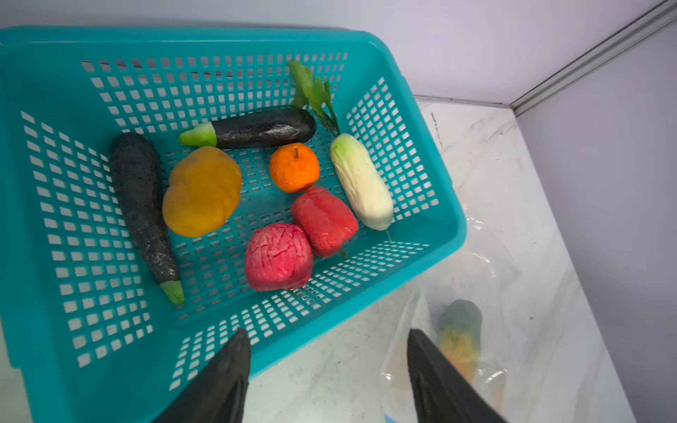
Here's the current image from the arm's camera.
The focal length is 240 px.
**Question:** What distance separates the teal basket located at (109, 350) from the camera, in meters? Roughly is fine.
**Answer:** around 0.17m

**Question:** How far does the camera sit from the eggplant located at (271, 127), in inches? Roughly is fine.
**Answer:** around 11in

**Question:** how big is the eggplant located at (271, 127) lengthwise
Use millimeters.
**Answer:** around 158mm

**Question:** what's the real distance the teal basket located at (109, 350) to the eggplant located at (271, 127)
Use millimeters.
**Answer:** around 232mm

